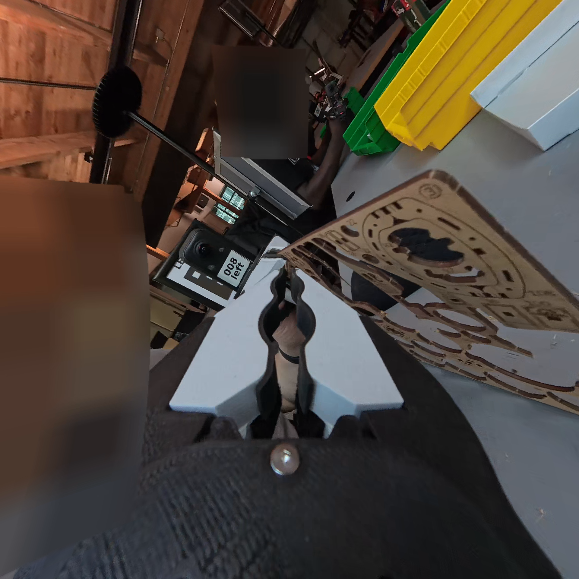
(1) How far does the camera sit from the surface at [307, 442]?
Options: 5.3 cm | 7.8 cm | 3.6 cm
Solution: 5.3 cm
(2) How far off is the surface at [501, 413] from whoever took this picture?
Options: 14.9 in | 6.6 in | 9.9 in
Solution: 6.6 in
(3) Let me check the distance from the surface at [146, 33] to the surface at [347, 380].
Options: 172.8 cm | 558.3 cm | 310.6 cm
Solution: 558.3 cm
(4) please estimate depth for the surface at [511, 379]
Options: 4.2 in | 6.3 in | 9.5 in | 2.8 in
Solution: 6.3 in
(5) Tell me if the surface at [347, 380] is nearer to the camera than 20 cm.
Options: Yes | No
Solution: Yes
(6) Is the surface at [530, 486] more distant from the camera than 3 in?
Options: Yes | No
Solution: Yes
